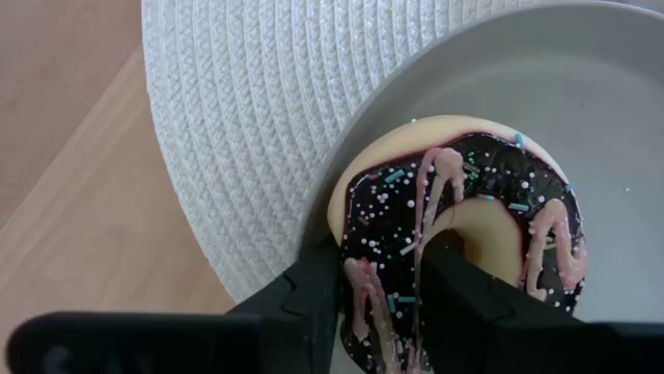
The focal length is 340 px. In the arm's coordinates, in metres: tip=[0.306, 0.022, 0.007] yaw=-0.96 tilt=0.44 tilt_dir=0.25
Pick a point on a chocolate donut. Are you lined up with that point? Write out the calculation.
Chocolate donut: pixel (457, 239)
Where the gripper would land: (366, 249)
Gap right in the picture: about 0.026 m
Gap up in the picture: about 0.005 m
Picture right, in the arm's axes = (cos(yaw), sin(yaw)) = (cos(-0.96), sin(-0.96)) = (0.574, -0.819)
Picture up, in the arm's axes = (-sin(yaw), cos(yaw)) = (0.819, 0.574)
Move = gap right * picture right + gap up * picture up = 0.026 * (0.574, -0.819) + 0.005 * (0.819, 0.574) = (0.019, -0.018) m
Target = tip + move = (0.306, 0.022) + (0.019, -0.018) = (0.325, 0.004) m
Length of the move = sqrt(0.019^2 + (-0.018)^2) = 0.026 m
Lined up (within 0.02 m)? 0.026 >= 0.02, so no
